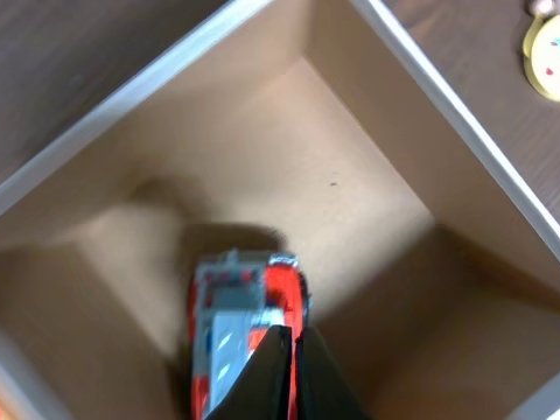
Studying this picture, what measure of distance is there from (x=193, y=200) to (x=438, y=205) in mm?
143

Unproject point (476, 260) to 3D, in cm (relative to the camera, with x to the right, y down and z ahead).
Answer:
(11.4, 2.9, 21.6)

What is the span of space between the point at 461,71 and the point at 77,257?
0.25 metres

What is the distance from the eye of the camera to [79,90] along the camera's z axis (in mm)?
231

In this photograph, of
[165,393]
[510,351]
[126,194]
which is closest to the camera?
[510,351]

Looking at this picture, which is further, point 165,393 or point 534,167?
point 534,167

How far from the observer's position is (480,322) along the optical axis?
20.0cm

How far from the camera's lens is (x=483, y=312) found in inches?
8.06

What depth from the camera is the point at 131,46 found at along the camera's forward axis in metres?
0.23

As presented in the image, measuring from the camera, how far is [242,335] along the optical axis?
0.494 feet

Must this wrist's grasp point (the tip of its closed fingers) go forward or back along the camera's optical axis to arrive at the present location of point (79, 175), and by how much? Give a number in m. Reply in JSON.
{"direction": "forward", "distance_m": 0.059}

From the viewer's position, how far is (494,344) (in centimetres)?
18.1

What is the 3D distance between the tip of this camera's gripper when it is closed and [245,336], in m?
0.06

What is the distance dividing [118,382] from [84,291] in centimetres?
5.4

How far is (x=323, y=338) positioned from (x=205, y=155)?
0.13m

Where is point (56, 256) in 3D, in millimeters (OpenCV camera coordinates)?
(-119, 25, 203)

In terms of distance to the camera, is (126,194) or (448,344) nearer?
(448,344)

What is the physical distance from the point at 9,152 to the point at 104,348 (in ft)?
0.45

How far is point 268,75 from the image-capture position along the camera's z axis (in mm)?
216

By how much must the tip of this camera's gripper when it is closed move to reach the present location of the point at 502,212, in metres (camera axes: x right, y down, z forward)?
(0.092, -0.033, 0.062)

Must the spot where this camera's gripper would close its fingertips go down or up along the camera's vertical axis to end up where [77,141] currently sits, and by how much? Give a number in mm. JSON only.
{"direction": "up", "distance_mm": 58}

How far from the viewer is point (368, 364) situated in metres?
0.23

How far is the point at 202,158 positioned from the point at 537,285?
0.619ft

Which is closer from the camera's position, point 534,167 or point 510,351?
point 510,351

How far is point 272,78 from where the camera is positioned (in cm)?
22.8

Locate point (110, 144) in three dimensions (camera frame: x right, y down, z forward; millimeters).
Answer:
(-66, -26, 149)

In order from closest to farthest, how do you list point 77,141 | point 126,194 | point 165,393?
1. point 77,141
2. point 165,393
3. point 126,194
